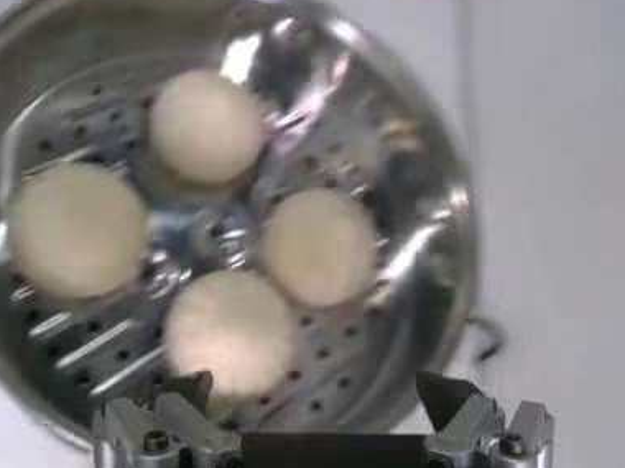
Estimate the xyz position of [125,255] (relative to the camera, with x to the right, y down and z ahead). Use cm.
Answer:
(-10.1, 1.2, 28.6)

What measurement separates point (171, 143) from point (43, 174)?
80mm

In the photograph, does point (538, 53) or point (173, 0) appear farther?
point (538, 53)

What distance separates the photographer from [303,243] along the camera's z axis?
325 mm

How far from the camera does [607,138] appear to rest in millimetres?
753

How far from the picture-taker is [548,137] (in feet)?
2.331

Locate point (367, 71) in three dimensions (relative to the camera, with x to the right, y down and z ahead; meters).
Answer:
(0.036, -0.109, 0.368)

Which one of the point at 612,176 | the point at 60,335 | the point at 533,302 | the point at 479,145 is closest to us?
the point at 60,335

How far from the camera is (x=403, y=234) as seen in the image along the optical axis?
36.5 cm

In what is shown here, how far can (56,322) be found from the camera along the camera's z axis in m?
0.295

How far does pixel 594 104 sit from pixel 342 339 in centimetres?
61.4

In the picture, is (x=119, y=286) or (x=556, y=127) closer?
(x=119, y=286)

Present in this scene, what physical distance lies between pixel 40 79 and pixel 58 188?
9.6 cm

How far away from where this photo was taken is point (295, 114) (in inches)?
15.78

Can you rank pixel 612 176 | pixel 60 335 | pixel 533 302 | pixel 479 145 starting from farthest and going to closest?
pixel 612 176
pixel 479 145
pixel 533 302
pixel 60 335

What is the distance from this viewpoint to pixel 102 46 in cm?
35.3

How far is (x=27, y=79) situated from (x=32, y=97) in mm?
16

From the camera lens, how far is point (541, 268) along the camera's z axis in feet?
2.024

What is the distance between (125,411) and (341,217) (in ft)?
0.628

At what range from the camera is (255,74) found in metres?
0.401

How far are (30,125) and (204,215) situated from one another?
122 mm

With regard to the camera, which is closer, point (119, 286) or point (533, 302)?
point (119, 286)

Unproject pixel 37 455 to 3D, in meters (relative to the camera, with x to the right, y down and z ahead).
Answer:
(-0.207, 0.166, 0.386)
